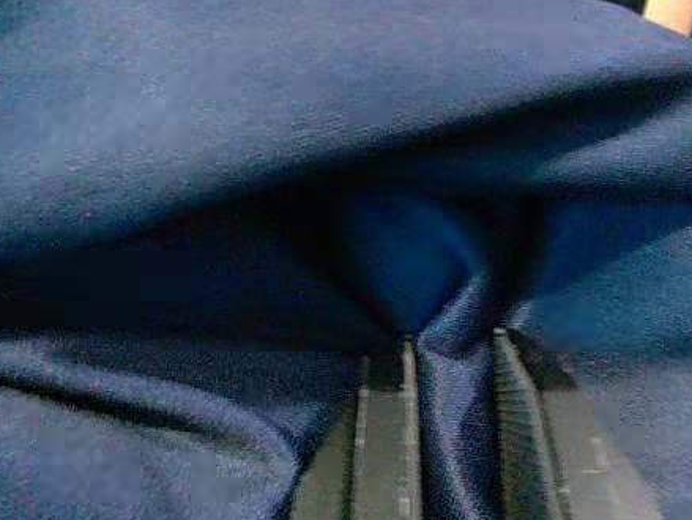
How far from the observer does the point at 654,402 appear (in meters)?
0.097

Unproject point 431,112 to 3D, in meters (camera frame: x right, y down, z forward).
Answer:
(0.012, -0.020, 0.087)

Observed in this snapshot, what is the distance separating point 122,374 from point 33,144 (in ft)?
0.106

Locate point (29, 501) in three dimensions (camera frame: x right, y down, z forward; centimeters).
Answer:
(-3.5, 2.7, 7.2)

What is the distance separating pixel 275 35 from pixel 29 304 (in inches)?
2.01

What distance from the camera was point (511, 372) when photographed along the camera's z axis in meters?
0.092

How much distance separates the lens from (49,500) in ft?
0.239

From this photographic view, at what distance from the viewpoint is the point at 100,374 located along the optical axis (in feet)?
0.288

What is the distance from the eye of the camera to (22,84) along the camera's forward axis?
0.311 feet

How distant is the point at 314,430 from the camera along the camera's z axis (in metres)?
0.092

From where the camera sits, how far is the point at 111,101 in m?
0.087

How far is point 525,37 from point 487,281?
39 mm

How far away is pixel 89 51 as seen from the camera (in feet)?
0.312

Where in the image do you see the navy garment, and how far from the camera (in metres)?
(204, 104), 0.085 metres

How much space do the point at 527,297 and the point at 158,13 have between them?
7.5 cm
